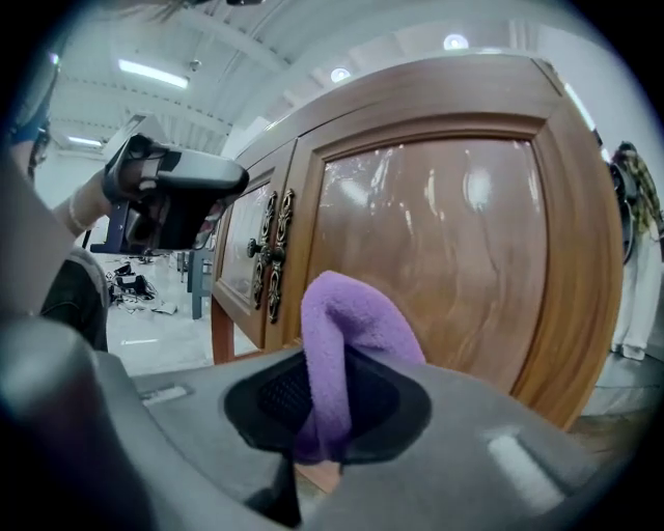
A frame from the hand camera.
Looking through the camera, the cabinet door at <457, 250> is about 0.076 m away.
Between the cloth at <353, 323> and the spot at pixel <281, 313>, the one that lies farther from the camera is the spot at pixel <281, 313>.
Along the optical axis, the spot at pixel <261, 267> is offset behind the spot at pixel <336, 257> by 0.045 m.
